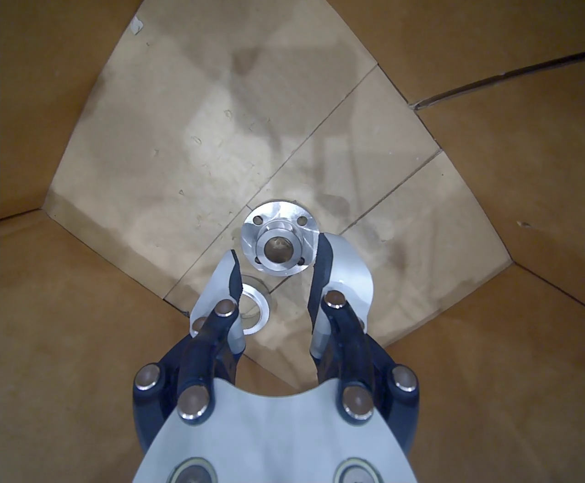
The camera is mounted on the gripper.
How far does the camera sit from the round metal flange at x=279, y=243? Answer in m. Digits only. 0.160
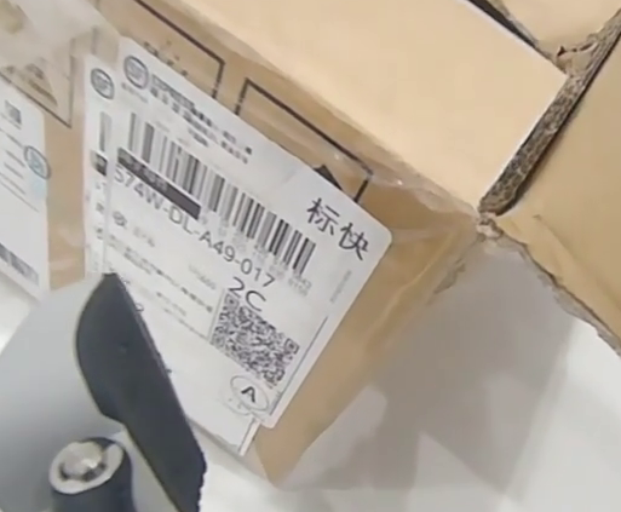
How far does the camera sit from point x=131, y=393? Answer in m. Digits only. 0.100
